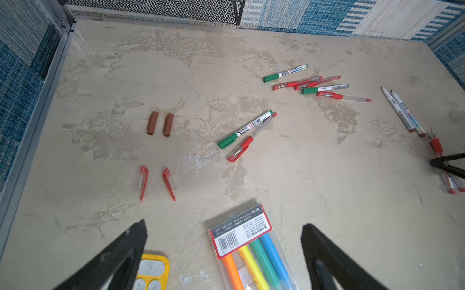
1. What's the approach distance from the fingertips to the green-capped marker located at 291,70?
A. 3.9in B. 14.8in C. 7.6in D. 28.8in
B
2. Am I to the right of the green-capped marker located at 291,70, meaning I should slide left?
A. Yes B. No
B
